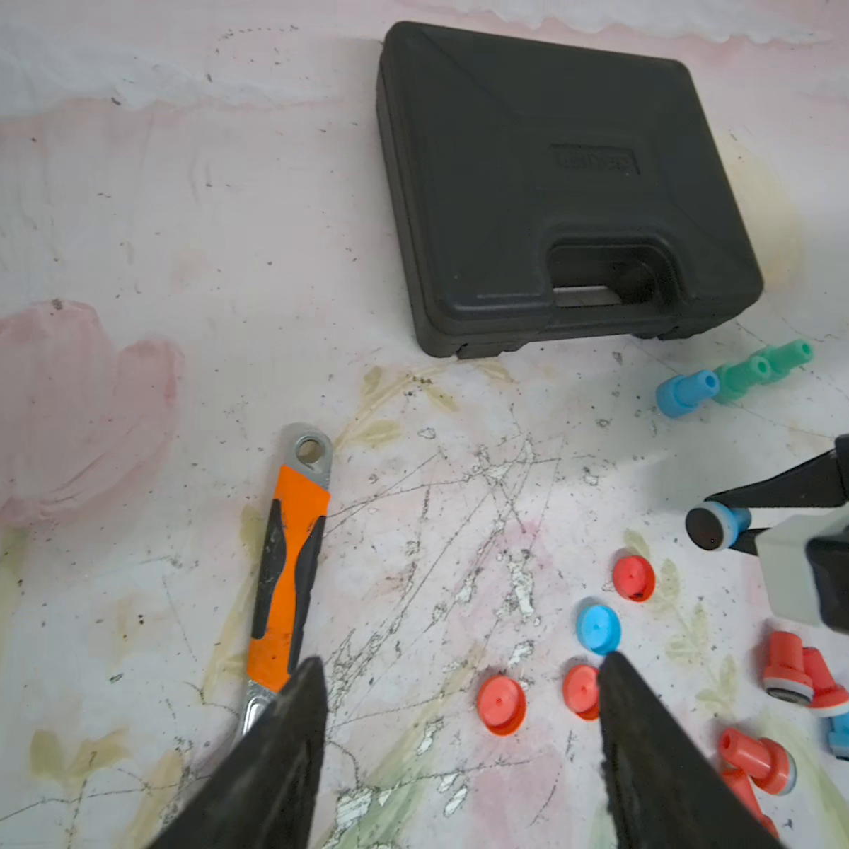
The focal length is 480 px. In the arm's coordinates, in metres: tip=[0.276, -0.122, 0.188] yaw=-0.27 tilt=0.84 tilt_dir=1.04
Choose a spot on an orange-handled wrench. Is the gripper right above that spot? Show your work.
Orange-handled wrench: pixel (296, 520)
Where the gripper would land: (372, 625)
Offset right in the image ~ -0.042 m
Offset up in the image ~ 0.048 m
Image right, in the arm's axes = (cos(yaw), sin(yaw)) = (cos(-0.27), sin(-0.27)) = (0.964, -0.267)
Image up, in the arm's axes = (-sin(yaw), cos(yaw)) = (0.267, 0.964)
Move = offset right * image right + offset up * image up = -0.042 * (0.964, -0.267) + 0.048 * (0.267, 0.964) = (-0.028, 0.057) m
Goal = tip + move = (0.276, -0.122) + (-0.028, 0.057) = (0.248, -0.065) m
Length of the move = sqrt((-0.028)**2 + 0.057**2) = 0.064 m
Lined up (within 0.02 m)? 0.064 >= 0.02, so no
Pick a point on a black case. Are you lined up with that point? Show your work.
Black case: pixel (565, 207)
Where the gripper would land: (372, 625)
Offset right in the image ~ 0.091 m
Offset up in the image ~ 0.215 m
Image right, in the arm's axes = (cos(yaw), sin(yaw)) = (cos(-0.27), sin(-0.27)) = (0.964, -0.267)
Image up, in the arm's axes = (-sin(yaw), cos(yaw)) = (0.267, 0.964)
Move = offset right * image right + offset up * image up = 0.091 * (0.964, -0.267) + 0.215 * (0.267, 0.964) = (0.145, 0.183) m
Goal = tip + move = (0.276, -0.122) + (0.145, 0.183) = (0.421, 0.061) m
Length of the move = sqrt(0.145**2 + 0.183**2) = 0.233 m
Lined up (within 0.02 m)? 0.233 >= 0.02, so no
